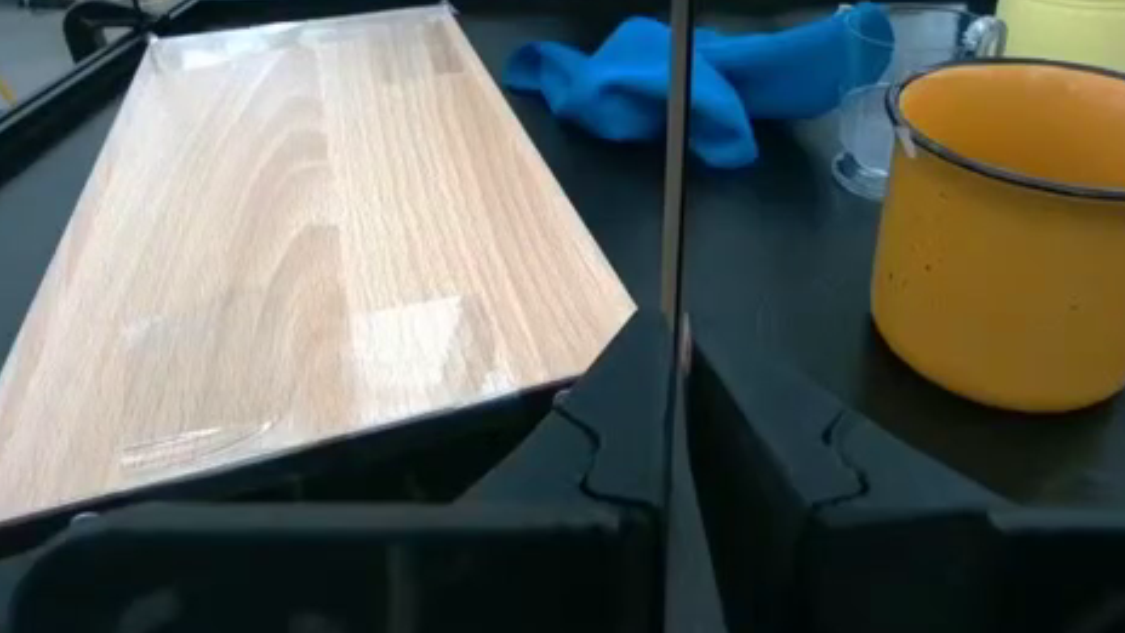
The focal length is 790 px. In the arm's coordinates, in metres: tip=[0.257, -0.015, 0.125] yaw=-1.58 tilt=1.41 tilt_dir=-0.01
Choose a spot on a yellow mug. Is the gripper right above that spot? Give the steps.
Yellow mug: pixel (1092, 3)
Going straight down, the gripper lands: below the picture
Error right in the picture: about 0.246 m
Error up in the picture: about 0.328 m
Picture right, in the arm's axes = (cos(yaw), sin(yaw)) = (cos(-1.58), sin(-1.58)) = (-0.009, -1.000)
Picture up, in the arm's axes = (-sin(yaw), cos(yaw)) = (1.000, -0.009)
Move = error right * picture right + error up * picture up = 0.246 * (-0.009, -1.000) + 0.328 * (1.000, -0.009) = (0.326, -0.249) m
Goal = tip + move = (0.257, -0.015) + (0.326, -0.249) = (0.583, -0.264) m
Length of the move = sqrt(0.326^2 + (-0.249)^2) = 0.410 m
Lined up (within 0.02 m)? 0.410 >= 0.02, so no
